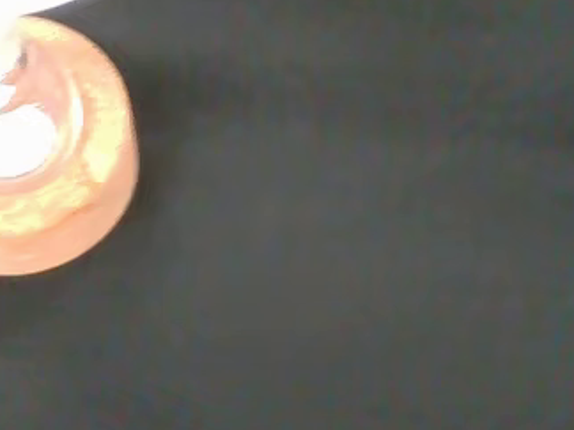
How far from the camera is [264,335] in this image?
13.00 inches

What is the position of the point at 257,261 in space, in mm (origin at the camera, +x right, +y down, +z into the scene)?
(-9, 15, 341)

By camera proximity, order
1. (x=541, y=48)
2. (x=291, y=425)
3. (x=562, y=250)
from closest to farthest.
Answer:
(x=291, y=425) < (x=562, y=250) < (x=541, y=48)

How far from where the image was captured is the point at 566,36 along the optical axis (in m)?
0.386

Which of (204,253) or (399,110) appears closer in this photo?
(204,253)

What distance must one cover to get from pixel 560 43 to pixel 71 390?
20.5 cm

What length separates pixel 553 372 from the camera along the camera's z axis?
0.332 meters

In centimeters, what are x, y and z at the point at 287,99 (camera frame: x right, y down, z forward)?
(0.0, -3.9, 36.7)

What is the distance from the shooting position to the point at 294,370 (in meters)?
0.326

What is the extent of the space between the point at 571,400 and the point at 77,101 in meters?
0.173

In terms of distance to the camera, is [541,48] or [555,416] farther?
[541,48]

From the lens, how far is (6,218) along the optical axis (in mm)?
311

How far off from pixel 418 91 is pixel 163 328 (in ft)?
0.396

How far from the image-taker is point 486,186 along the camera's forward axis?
1.174 ft

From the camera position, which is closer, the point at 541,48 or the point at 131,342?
the point at 131,342

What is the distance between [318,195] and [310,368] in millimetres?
59

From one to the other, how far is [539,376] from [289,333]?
0.076 metres

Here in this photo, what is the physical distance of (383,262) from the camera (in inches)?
13.52

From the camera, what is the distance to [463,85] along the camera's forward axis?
37.4cm

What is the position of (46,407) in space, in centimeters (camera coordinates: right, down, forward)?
(-7.1, 5.7, 31.5)

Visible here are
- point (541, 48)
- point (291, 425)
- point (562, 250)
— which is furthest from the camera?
point (541, 48)

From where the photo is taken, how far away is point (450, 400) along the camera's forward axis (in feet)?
1.068

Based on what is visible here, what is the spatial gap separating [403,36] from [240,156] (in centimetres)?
7.5
